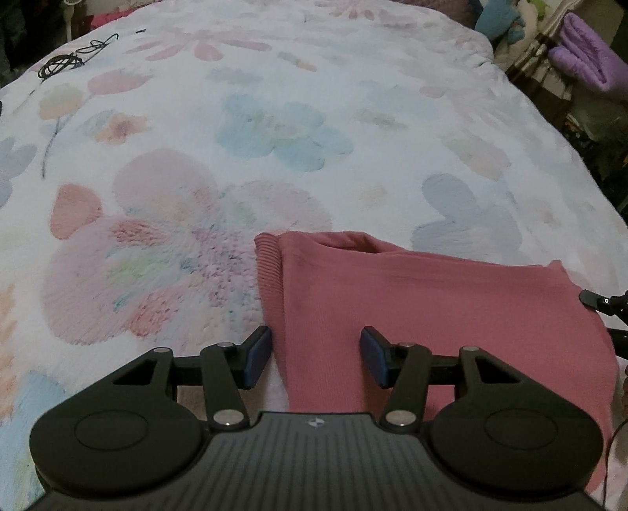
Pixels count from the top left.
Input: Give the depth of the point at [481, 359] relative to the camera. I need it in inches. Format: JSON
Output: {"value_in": 3}
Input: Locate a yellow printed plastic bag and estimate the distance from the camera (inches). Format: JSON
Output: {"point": null, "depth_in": null}
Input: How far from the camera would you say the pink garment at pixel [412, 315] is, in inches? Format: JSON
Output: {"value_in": 7}
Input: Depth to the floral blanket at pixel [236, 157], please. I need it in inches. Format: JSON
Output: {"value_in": 10}
